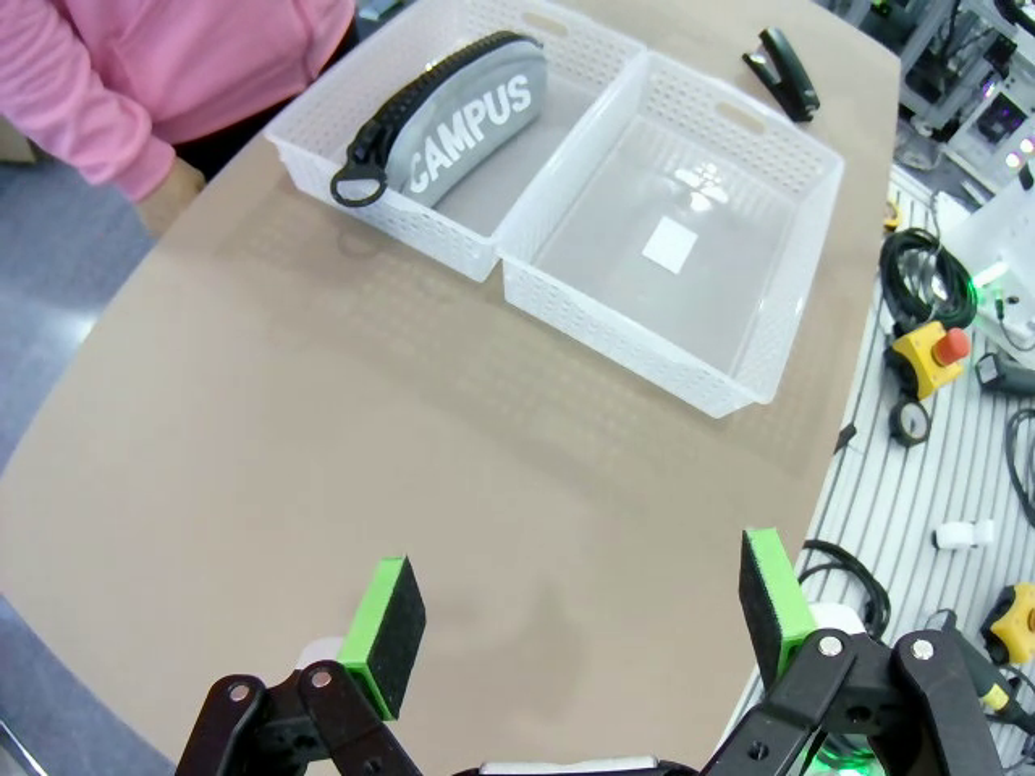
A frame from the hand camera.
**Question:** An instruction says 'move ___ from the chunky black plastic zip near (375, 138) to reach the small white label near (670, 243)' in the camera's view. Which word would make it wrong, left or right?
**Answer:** left

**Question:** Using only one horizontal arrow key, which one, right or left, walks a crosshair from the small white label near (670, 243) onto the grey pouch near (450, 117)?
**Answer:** left

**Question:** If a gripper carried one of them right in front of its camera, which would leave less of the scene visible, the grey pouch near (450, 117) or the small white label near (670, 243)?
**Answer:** the grey pouch

